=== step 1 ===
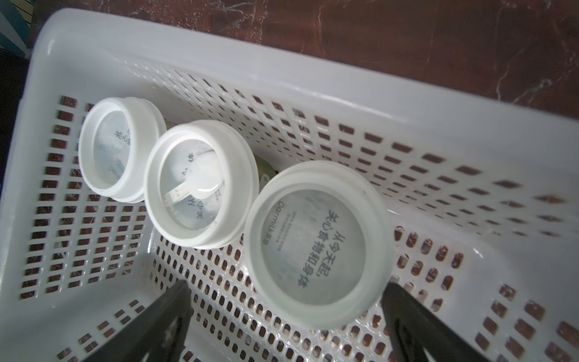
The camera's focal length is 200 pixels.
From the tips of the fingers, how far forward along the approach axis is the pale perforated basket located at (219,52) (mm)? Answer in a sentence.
Along the tool axis, the pale perforated basket located at (219,52) sits beyond the tool tip by 34 mm.
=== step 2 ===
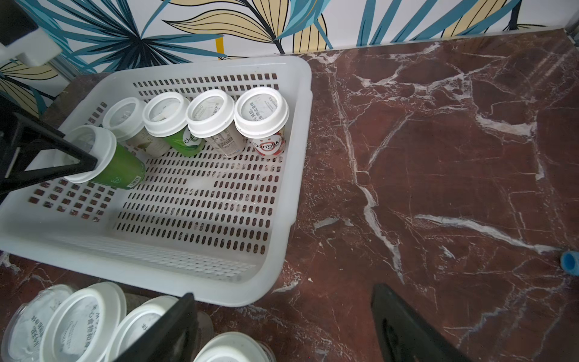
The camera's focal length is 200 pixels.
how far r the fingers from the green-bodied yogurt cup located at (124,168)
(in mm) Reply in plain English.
Straight-line range from the fingertips to the green-bodied yogurt cup located at (124,168): 297 mm.
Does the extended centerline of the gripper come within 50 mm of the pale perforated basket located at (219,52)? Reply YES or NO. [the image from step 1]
NO
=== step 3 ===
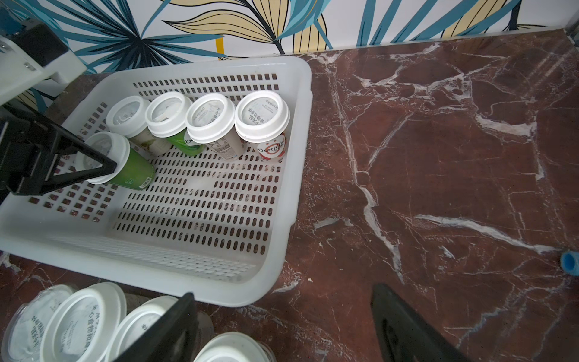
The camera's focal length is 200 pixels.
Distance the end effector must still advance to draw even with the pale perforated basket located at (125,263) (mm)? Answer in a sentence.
The remaining forward travel before the fingers are even with the pale perforated basket located at (125,263) is 64 mm.
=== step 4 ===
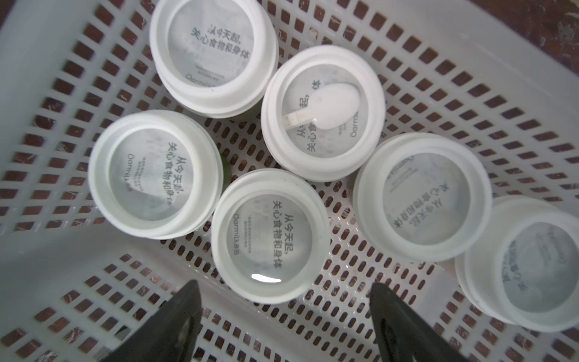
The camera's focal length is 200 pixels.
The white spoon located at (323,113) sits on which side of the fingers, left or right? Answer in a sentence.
To center on the white spoon located at (323,113), the arm must translate right.
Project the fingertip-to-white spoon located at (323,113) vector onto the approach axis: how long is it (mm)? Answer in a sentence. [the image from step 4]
In the gripper's forward direction, the gap from the tips to the white spoon located at (323,113) measures 57 mm.
